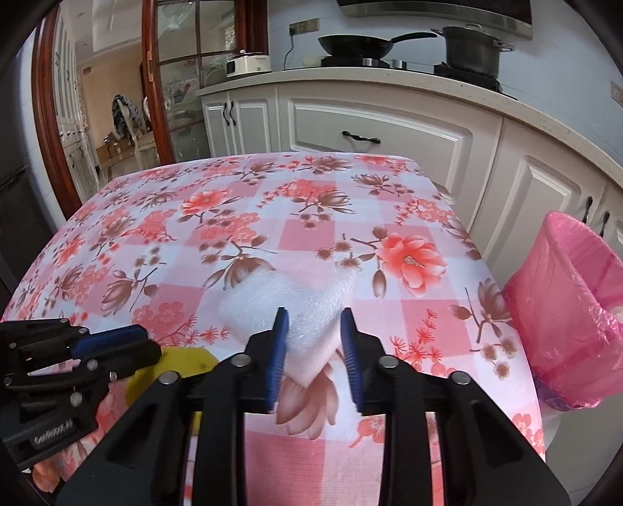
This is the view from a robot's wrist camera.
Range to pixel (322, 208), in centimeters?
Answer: 29.5 cm
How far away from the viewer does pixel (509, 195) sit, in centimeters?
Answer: 39.6 cm
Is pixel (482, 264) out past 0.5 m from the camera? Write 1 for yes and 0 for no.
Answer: 0
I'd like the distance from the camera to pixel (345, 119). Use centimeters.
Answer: 61.4 cm
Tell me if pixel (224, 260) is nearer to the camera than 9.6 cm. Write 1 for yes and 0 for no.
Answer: 0
